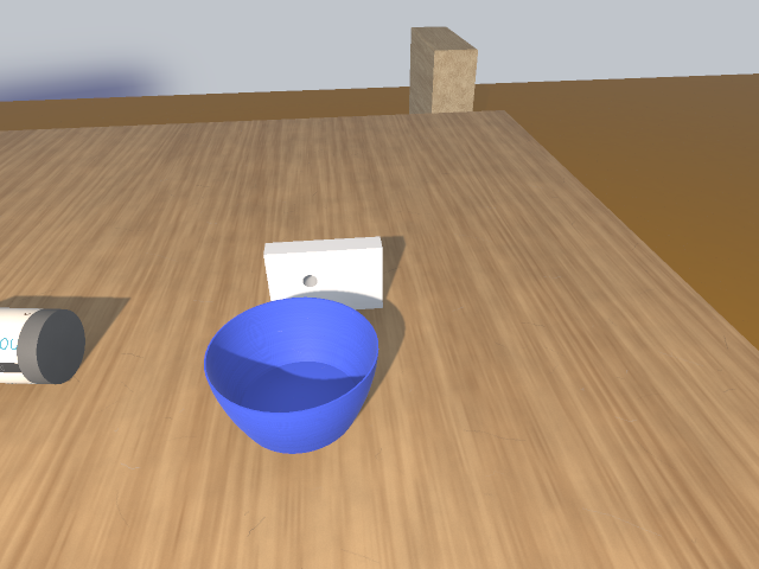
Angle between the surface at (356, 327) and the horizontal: 80 deg
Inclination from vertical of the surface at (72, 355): 0 deg
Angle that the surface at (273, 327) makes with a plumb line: 14 deg
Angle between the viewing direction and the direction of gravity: 55 deg
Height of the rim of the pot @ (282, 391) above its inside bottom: 5.5 centimeters
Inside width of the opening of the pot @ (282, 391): 11.9 centimeters
